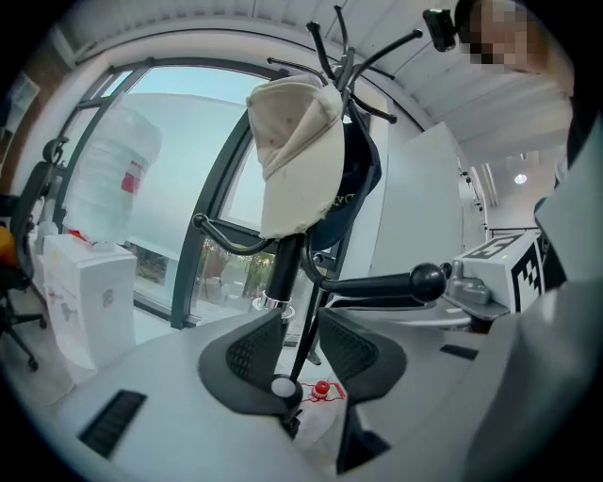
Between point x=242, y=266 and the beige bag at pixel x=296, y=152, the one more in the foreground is the beige bag at pixel x=296, y=152.
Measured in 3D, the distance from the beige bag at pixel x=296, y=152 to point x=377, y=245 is 71.0cm.
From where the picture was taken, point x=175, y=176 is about 68.0cm away.
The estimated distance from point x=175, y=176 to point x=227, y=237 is 54.8cm.
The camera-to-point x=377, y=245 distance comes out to 70.0cm.
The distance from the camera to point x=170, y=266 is 67.2cm.
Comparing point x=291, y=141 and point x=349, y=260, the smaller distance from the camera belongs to point x=291, y=141.
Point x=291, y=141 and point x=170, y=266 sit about 99.4cm from each other.
